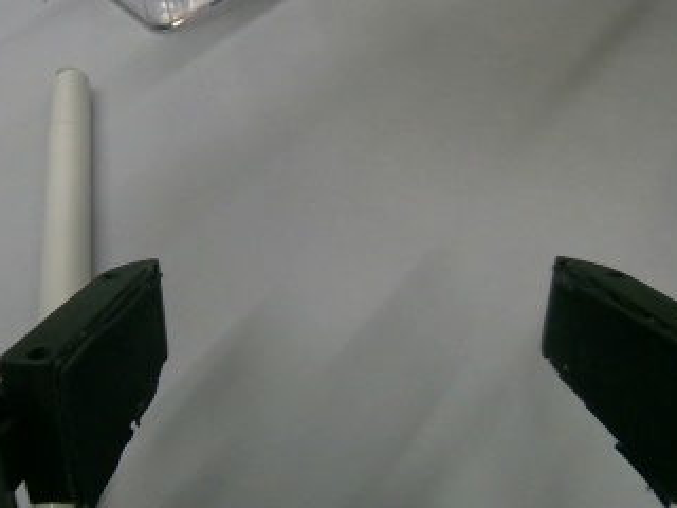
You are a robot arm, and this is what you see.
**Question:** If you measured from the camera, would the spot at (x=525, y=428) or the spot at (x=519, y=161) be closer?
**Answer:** spot at (x=525, y=428)

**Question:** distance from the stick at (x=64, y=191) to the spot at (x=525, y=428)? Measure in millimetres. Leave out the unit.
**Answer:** 146

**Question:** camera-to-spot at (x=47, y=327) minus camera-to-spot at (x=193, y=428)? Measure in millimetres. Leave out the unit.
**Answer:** -48

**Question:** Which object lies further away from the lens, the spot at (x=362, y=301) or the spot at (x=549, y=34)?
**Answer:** spot at (x=549, y=34)

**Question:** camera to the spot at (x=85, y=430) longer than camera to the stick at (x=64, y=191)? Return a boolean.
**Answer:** false

